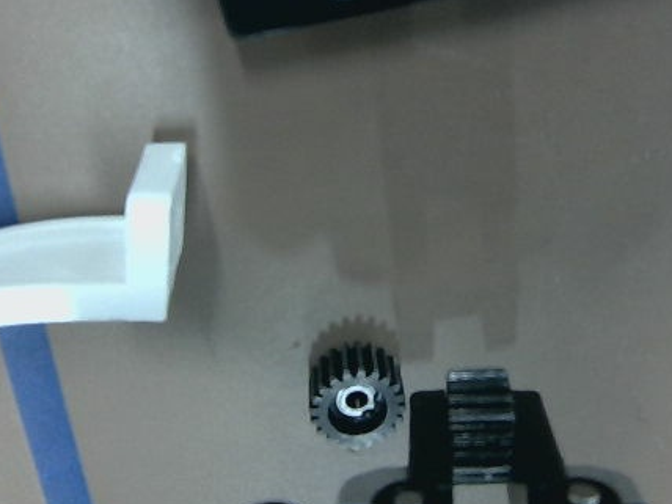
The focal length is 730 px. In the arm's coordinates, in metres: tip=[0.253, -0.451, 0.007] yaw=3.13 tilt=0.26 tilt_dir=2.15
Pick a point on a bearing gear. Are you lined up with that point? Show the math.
Bearing gear: at (357, 388)
Spot straight below the gripper: (475, 436)
Error right in the image ≈ -0.025 m
Error up in the image ≈ 0.010 m
Image right, in the arm's axes = (cos(yaw), sin(yaw)) = (cos(3.13), sin(3.13)) = (-1.000, 0.012)
Image up, in the arm's axes = (-sin(yaw), cos(yaw)) = (-0.012, -1.000)
Move = error right × image right + error up × image up = -0.025 × (-1.000, 0.012) + 0.010 × (-0.012, -1.000) = (0.025, -0.010) m
Target = tip + move = (0.253, -0.451) + (0.025, -0.010) = (0.278, -0.461) m
Length of the move = √(0.025² + (-0.010)²) = 0.027 m
Lined up (within 0.02 m)? 0.027 ≥ 0.02, so no
